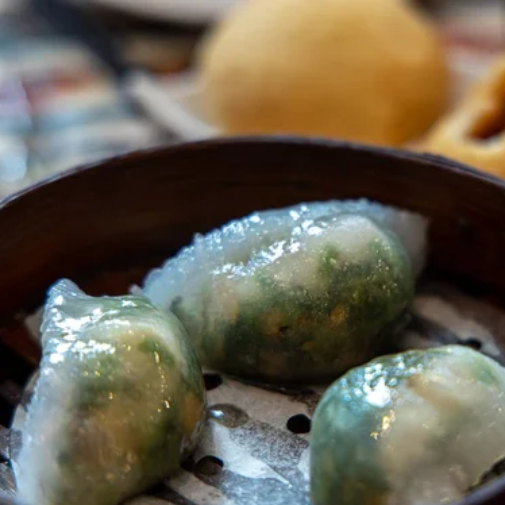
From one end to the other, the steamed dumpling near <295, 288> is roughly 2.3 inches.
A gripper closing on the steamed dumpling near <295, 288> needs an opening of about 1.5 inches.
